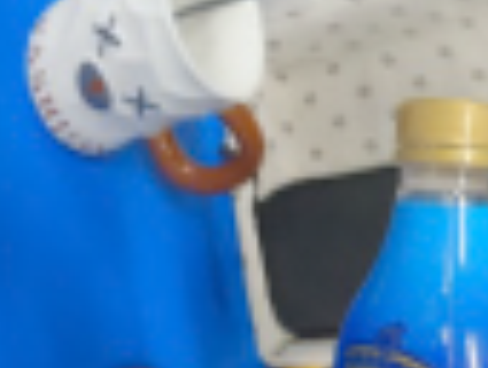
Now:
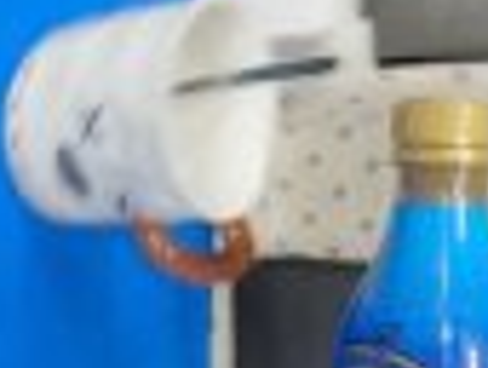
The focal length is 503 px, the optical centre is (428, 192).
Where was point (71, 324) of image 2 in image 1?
[105, 257]
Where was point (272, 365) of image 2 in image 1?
[305, 285]
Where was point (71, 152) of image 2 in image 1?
[90, 68]
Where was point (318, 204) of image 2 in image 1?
[322, 137]
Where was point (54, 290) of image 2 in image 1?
[86, 224]
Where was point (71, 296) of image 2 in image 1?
[103, 230]
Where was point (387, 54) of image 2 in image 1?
out of view
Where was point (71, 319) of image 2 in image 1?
[105, 252]
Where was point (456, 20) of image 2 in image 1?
out of view
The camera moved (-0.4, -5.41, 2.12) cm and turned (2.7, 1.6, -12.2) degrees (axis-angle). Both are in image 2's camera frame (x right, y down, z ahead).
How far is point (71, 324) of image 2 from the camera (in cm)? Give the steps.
Same point in image 1: (105, 257)
Lens distortion: too large to triangulate
Depth by eye ≈ 18.1 cm
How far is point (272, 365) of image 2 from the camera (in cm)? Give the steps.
Same point in image 1: (305, 285)
Lens distortion: too large to triangulate
Depth by eye ≈ 30.6 cm
